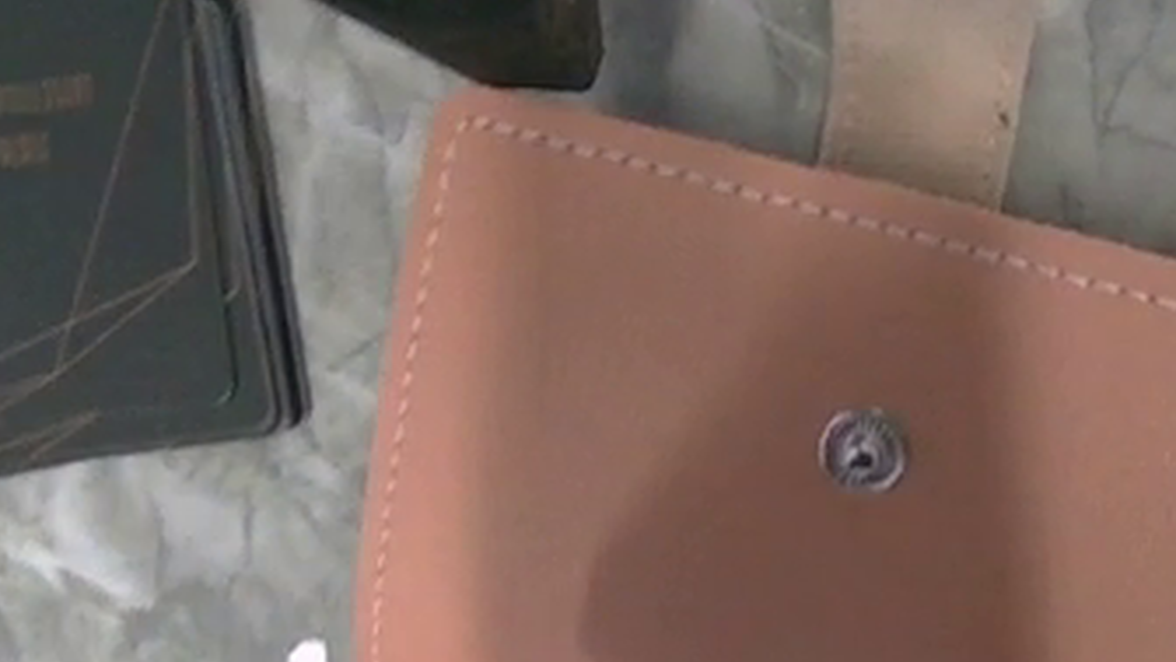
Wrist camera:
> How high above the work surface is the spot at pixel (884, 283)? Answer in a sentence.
It's 2.7cm up.
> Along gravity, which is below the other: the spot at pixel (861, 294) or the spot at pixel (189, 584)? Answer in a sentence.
The spot at pixel (189, 584) is lower.
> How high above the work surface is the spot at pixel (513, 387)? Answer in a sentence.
Its height is 3.0cm.
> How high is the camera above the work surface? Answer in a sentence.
The camera is at 18.1cm.
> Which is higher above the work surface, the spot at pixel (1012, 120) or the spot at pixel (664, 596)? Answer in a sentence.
The spot at pixel (664, 596) is higher.
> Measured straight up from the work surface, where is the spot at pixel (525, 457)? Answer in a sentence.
Its height is 3.0cm.
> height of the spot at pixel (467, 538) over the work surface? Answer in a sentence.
Its height is 3.1cm.
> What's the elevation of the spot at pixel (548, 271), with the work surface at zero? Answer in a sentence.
Its height is 3.0cm.
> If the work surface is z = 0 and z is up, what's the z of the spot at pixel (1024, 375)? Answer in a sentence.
Its height is 2.6cm.
